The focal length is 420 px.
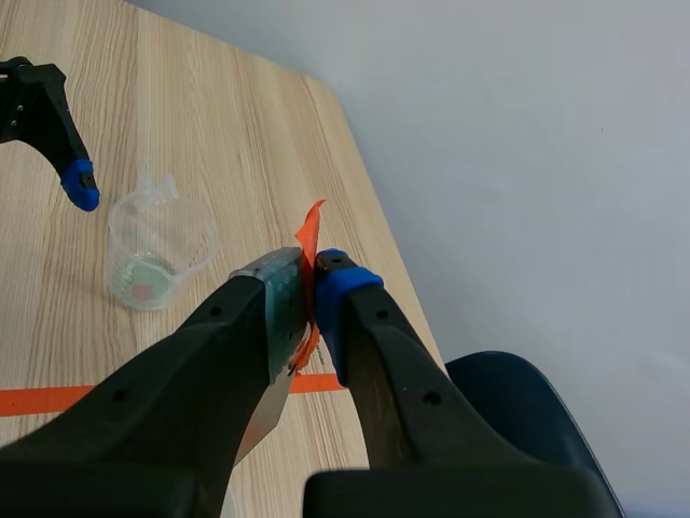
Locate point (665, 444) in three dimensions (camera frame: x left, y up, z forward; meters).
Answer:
(-0.978, -0.584, 1.296)

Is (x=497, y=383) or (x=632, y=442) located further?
(x=632, y=442)

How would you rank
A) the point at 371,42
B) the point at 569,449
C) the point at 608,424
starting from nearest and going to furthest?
1. the point at 569,449
2. the point at 371,42
3. the point at 608,424

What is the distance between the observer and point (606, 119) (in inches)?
31.69

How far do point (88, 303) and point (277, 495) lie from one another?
240 mm

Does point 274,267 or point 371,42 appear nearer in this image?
point 274,267

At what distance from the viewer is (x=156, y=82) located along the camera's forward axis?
61.5 centimetres

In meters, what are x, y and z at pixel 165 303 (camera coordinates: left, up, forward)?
(0.176, -0.045, 0.399)

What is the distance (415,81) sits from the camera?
858 mm

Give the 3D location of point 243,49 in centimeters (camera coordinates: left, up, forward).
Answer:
(22.8, 43.7, 88.3)

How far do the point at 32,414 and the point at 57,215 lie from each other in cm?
19.8

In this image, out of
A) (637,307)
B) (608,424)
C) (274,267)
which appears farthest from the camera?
(608,424)

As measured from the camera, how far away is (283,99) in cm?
78.2

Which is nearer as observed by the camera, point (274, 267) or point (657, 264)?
point (274, 267)

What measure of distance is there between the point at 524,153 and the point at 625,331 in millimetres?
576

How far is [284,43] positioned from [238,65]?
6.01 inches

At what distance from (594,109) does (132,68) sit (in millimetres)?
808

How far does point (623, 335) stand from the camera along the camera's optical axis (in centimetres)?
109.4

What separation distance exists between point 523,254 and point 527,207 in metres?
0.130

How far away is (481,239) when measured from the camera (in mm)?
1035

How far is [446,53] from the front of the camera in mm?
811

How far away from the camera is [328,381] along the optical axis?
0.467 m

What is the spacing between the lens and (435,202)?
1.008m
